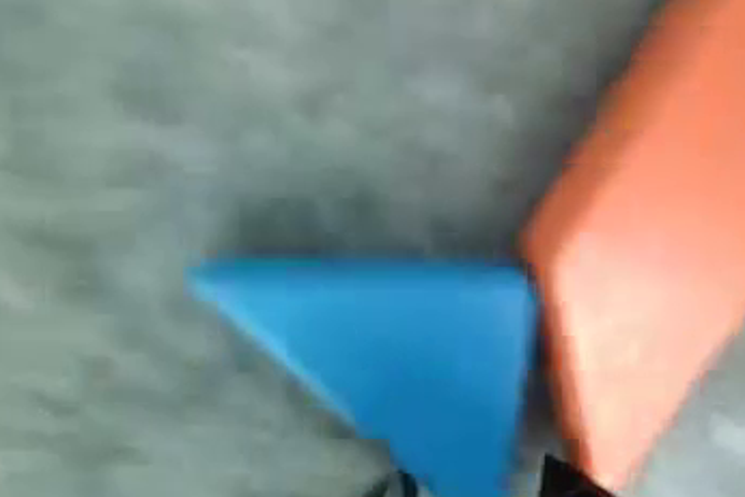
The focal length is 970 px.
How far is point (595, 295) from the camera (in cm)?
11.4
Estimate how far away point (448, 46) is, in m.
0.106
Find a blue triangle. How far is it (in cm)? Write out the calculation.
Location: (403, 351)
Endpoints: (335, 415), (463, 261)
Apparent size = √((463 - 335)² + (415 - 261)²) = 200 px
True size ≈ 2.3 cm
Depth = focal length · true size / apparent size = 970 · 2.3 / 200 = 11.2 cm
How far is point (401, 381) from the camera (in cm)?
10.9
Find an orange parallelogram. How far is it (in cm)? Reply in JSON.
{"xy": [700, 222], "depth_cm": 11.6}
